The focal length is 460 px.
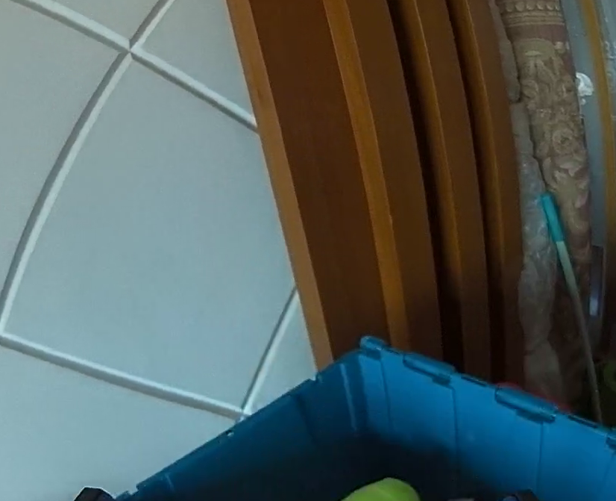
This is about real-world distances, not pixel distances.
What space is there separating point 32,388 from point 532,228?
96.3cm

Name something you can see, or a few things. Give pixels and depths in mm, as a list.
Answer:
- blue bin [541, 426]: 346 mm

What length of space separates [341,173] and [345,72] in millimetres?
149

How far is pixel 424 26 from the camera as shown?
65.7 cm

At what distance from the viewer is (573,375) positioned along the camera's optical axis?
41.58 inches

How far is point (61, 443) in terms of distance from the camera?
0.56 metres

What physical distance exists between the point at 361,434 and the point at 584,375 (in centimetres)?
84.9

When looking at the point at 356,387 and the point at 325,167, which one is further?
the point at 325,167

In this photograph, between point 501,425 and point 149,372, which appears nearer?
point 501,425

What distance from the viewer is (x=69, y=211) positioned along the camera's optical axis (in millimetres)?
552

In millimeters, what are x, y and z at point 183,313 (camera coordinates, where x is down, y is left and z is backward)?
(88, 184, -659)

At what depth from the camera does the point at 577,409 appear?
1.09 m

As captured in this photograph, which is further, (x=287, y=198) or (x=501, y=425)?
(x=287, y=198)

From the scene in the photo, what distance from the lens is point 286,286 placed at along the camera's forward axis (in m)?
0.76

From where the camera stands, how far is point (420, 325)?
72.6 cm

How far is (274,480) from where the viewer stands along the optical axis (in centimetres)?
45.5

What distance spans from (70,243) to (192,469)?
342 mm

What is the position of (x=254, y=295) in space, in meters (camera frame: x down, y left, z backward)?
(0.070, 0.084, -0.725)
